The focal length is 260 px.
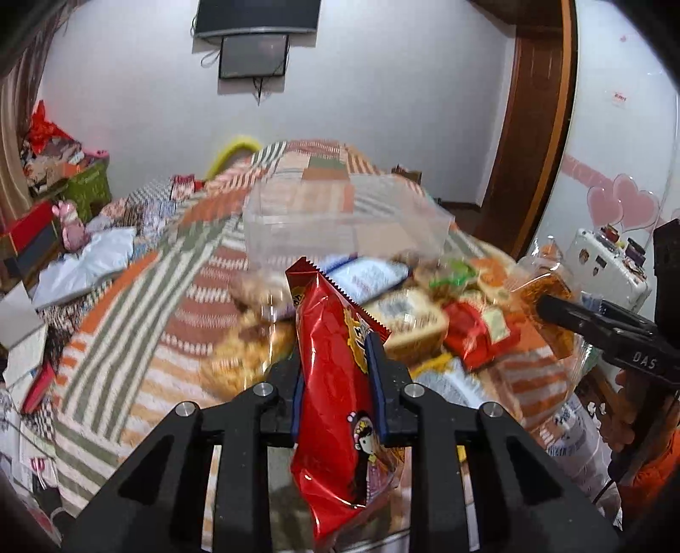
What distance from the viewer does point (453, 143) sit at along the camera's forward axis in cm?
182.3

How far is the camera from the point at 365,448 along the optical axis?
0.07 meters

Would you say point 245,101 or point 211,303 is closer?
point 211,303

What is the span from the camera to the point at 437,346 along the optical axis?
0.21 metres

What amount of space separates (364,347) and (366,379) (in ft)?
0.05

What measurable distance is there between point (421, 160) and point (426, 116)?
14.27 inches

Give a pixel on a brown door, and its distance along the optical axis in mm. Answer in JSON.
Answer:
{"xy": [536, 128], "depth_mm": 1385}

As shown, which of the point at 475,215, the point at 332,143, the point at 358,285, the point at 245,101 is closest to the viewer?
the point at 358,285

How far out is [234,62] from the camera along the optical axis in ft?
3.35

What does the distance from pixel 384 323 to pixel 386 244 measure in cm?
13.9

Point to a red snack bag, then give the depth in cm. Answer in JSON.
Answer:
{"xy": [340, 409], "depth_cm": 7.7}

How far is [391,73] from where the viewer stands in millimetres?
1360

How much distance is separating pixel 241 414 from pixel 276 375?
2.4 cm

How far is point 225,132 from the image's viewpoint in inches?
52.44

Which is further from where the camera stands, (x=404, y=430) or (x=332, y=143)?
(x=332, y=143)

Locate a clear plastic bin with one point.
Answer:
(340, 217)

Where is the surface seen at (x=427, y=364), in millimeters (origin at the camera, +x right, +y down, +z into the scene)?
(70, 72, 195)

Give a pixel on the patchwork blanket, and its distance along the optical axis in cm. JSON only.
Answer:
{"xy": [140, 298], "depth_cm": 24.6}

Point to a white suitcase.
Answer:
[608, 264]

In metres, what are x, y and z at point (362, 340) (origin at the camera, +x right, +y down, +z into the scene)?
(0.009, 0.027, 0.107)

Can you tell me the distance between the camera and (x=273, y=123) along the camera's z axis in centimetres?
140.6

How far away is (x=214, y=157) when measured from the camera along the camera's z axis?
4.613 ft
